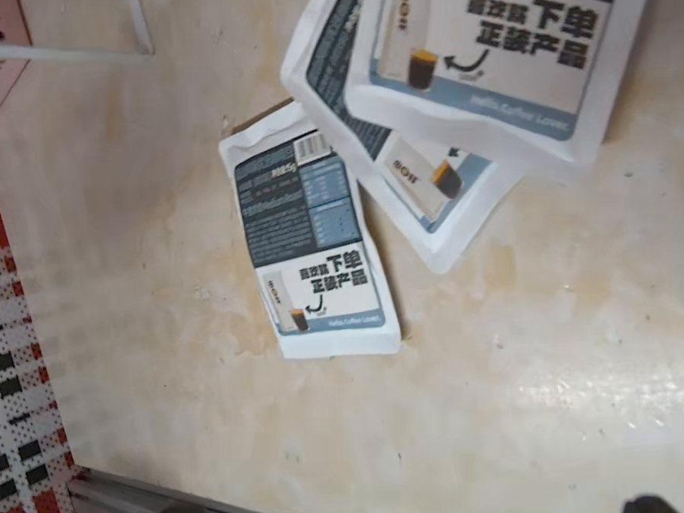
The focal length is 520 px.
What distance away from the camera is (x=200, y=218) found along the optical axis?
36.8cm

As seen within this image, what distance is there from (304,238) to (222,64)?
0.12m

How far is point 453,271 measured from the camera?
0.747 feet

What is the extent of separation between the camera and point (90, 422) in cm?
61.2

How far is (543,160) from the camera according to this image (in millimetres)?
173

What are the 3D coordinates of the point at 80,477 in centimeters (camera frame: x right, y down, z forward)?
(-32.5, 26.1, 70.8)

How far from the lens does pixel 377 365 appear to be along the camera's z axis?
275 mm

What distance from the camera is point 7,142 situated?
0.61m

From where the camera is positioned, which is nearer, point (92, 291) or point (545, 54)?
point (545, 54)

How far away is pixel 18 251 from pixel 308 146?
21.13 inches

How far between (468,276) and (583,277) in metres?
0.05

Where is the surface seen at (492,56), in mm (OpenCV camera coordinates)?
(53, -65, 172)

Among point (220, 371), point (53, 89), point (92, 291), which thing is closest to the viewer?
point (220, 371)

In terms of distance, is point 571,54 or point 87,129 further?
point 87,129

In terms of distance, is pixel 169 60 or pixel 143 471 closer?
pixel 169 60

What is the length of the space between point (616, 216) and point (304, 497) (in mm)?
267

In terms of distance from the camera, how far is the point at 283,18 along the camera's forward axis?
273 mm

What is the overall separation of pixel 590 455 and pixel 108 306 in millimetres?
440

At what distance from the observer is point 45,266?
0.61 m

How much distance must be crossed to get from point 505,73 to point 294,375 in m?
0.22

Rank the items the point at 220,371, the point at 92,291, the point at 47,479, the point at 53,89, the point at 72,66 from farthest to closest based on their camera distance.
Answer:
the point at 47,479
the point at 92,291
the point at 53,89
the point at 72,66
the point at 220,371

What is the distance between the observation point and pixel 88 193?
0.49 m

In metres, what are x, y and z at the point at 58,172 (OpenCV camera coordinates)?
(-0.263, -0.074, 0.525)
